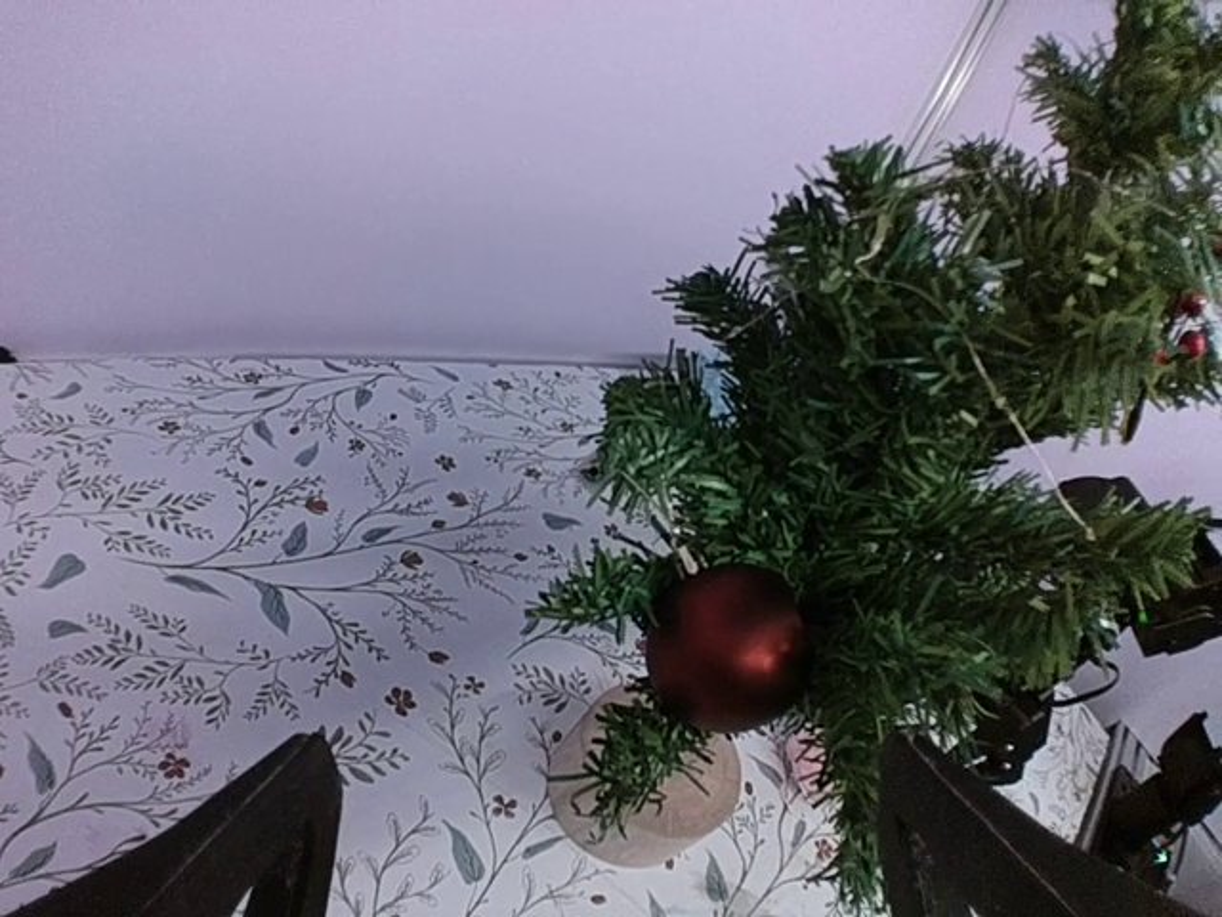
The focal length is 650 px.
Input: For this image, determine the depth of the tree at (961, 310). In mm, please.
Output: 132
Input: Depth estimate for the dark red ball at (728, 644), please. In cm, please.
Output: 15.7
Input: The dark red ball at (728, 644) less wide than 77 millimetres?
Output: yep
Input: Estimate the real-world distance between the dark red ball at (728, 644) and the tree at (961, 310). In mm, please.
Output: 99
